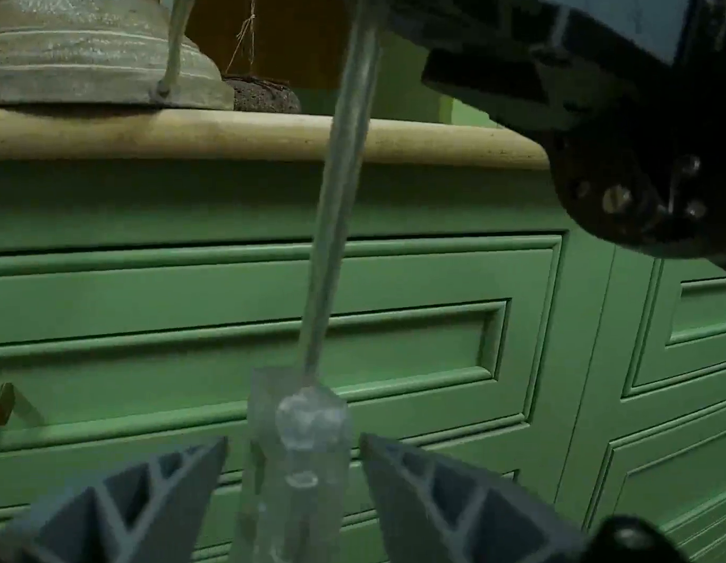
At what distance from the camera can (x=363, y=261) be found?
0.271 meters

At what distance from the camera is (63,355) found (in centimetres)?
21.5

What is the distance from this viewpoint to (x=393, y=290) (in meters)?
0.285

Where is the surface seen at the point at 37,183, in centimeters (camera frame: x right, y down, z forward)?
(-12.9, -4.1, 18.7)

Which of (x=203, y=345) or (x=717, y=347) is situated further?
(x=717, y=347)

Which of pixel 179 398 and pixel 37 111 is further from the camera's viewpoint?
pixel 179 398

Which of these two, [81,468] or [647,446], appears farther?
[647,446]

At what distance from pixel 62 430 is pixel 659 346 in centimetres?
43.8

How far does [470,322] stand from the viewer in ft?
1.062

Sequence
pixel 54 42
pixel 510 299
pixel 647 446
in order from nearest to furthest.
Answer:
pixel 54 42 → pixel 510 299 → pixel 647 446

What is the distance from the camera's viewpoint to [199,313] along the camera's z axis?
23.7cm

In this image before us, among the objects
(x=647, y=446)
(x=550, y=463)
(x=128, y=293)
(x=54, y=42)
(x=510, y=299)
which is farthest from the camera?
(x=647, y=446)

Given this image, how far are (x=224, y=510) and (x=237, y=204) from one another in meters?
0.171

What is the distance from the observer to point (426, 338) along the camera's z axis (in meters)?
0.310

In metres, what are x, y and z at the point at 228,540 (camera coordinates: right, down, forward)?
(-0.075, 0.150, 0.279)

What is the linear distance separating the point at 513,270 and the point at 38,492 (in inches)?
11.48

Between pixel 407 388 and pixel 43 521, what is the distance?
0.823 ft

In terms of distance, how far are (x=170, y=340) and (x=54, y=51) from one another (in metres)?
0.133

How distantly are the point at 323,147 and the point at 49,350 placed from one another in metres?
0.152

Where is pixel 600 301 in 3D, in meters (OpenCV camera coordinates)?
(0.168, 0.014, 0.371)

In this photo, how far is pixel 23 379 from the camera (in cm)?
20.9

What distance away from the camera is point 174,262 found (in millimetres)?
225

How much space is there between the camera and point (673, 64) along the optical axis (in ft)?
0.259
